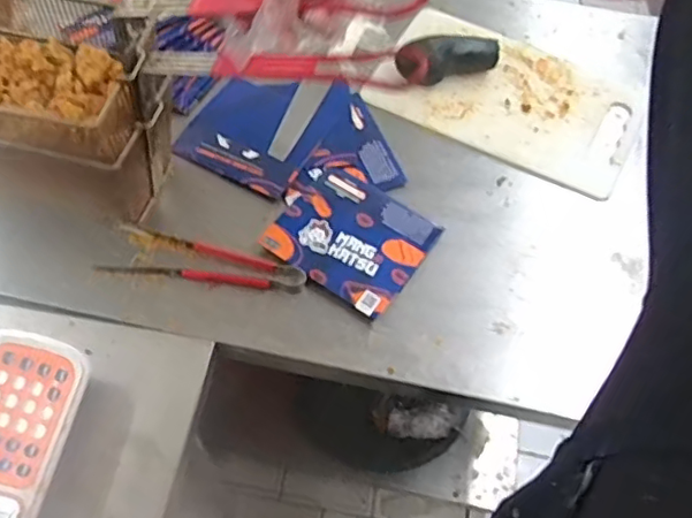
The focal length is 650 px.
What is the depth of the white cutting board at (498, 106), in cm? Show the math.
Edge pixels: (399, 40), (633, 141)
Real size ≈ 35.8 cm
Apparent size = √((633 - 399)² + (141 - 40)²) = 255 px
Distance from the camera = focal length × real size / apparent size = 650 × 35.8 / 255 = 91.3 cm
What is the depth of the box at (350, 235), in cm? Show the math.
Edge pixels: (285, 194), (411, 277)
Real size ≈ 18.4 cm
Apparent size = √((411 - 285)² + (277 - 194)²) = 151 px
Distance from the camera = focal length × real size / apparent size = 650 × 18.4 / 151 = 79.2 cm
